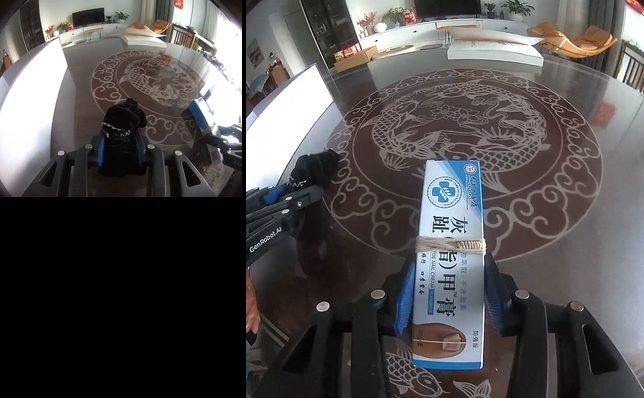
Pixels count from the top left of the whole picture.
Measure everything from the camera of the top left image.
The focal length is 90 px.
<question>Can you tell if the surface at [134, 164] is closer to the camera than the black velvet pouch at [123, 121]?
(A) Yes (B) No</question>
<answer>A</answer>
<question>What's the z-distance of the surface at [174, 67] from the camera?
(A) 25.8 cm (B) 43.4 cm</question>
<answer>A</answer>
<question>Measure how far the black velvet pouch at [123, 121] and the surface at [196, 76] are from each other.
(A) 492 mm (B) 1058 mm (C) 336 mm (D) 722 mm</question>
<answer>C</answer>
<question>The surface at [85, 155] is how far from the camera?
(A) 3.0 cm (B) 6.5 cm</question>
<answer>B</answer>
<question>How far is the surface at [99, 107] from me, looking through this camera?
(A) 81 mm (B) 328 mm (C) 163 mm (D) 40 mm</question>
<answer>C</answer>
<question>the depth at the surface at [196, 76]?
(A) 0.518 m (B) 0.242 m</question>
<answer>B</answer>
